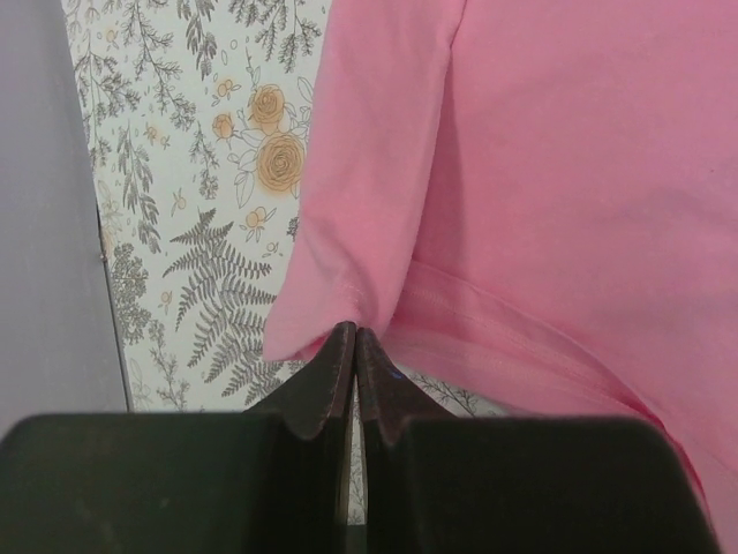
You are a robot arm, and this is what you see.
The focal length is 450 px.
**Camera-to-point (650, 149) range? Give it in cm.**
That's 21.9 cm.

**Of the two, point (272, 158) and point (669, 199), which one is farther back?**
Point (272, 158) is farther.

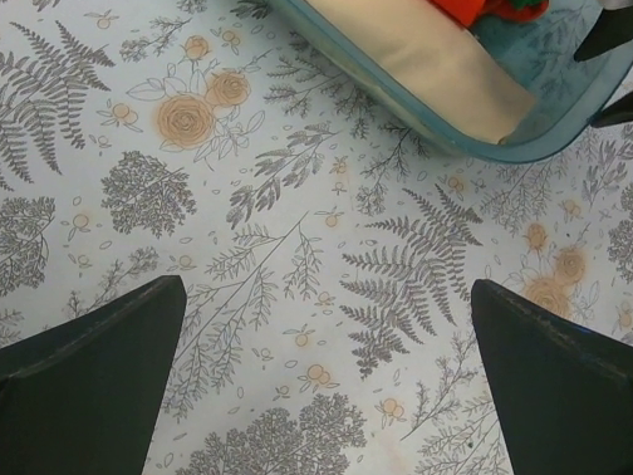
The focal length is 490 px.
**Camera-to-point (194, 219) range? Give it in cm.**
That's 34.4 cm.

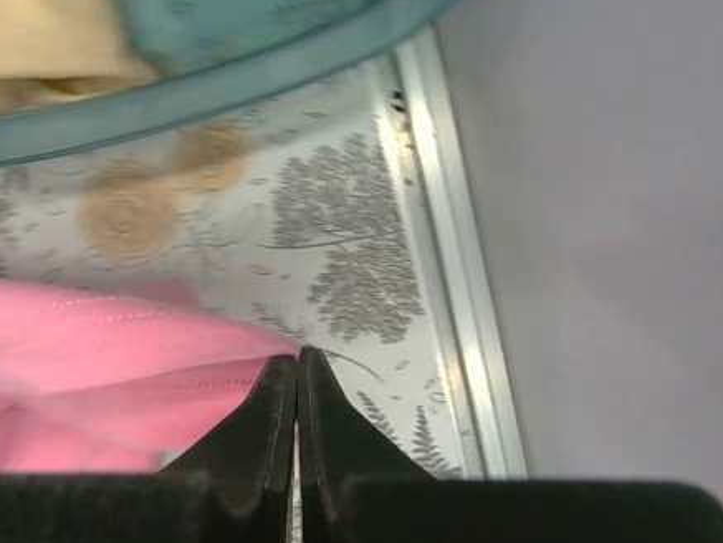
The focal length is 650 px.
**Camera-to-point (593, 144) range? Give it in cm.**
That's 21.8 cm.

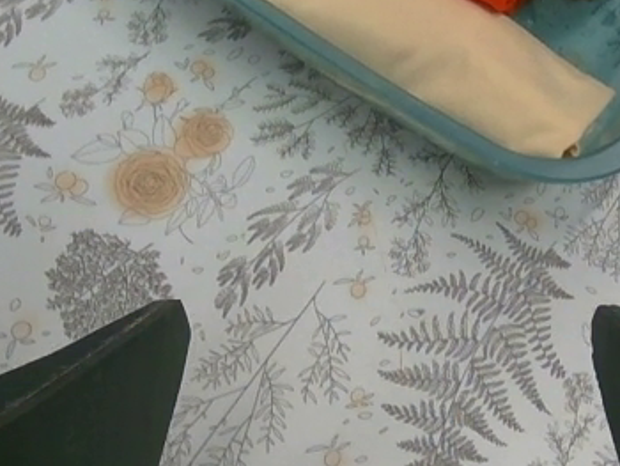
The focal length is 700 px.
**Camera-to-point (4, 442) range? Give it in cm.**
That's 8.6 cm.

